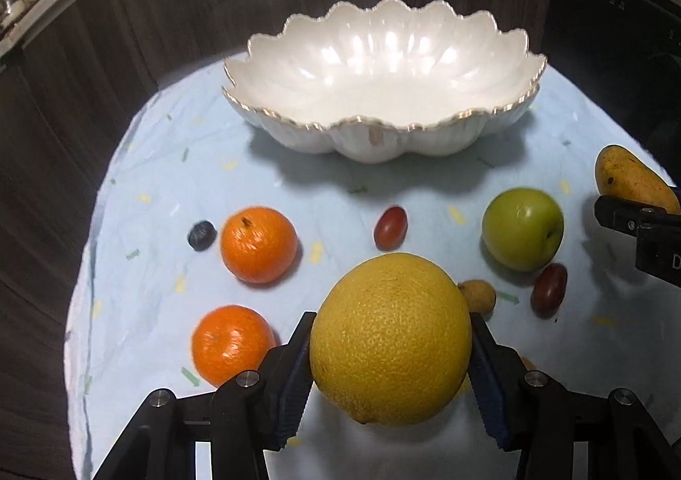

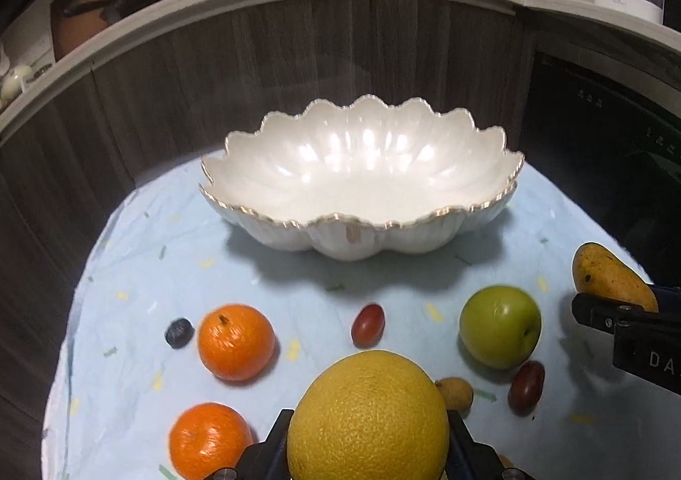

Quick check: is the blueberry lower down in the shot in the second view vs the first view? yes
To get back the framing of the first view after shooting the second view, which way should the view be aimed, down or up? down
